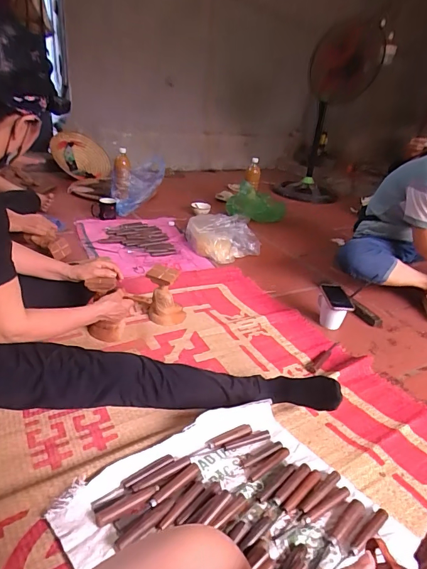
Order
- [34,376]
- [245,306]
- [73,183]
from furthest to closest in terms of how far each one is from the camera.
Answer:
1. [73,183]
2. [245,306]
3. [34,376]

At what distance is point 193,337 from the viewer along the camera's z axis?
1184mm

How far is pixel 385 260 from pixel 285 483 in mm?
901

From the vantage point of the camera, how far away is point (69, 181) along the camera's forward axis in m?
2.34

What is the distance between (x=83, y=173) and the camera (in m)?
2.46

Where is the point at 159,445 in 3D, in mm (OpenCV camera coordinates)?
(-108, 319, 781)

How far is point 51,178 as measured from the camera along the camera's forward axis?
2313mm

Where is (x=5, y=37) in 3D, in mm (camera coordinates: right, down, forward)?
(-336, -400, 638)

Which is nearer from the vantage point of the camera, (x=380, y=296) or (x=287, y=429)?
(x=287, y=429)

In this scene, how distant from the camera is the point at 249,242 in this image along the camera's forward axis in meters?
1.75

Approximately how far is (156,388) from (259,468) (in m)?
0.28

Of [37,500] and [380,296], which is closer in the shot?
[37,500]

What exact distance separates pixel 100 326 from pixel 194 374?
0.35m

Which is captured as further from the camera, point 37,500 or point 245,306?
point 245,306

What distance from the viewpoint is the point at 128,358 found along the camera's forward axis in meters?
0.91

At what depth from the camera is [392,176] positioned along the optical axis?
1.54 metres

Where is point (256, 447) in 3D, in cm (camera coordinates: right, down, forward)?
(9.2, 34.7, 83.8)

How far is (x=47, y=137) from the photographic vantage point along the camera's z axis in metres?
2.44

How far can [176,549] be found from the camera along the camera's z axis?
0.32m

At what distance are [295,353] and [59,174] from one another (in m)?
1.88

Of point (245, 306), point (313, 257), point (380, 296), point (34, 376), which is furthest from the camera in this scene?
point (313, 257)

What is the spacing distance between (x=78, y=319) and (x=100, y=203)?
1.16 m

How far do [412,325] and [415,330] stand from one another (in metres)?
0.03
